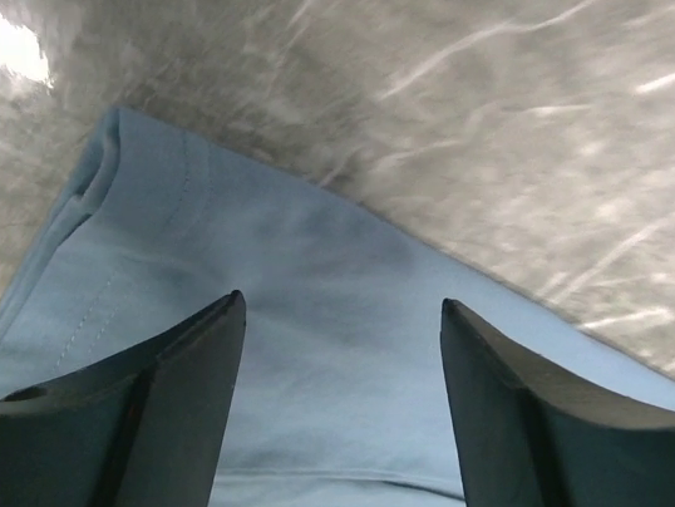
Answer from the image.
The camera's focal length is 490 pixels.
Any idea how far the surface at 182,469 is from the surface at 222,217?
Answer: 3.0 in
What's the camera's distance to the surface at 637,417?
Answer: 2.5 in
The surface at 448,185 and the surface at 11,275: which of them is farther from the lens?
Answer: the surface at 448,185
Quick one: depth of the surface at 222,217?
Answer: 6.1 in
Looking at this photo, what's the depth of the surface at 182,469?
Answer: 4.0 in
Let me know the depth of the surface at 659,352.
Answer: 11.8 in
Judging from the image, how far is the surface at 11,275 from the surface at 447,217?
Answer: 5.6 in
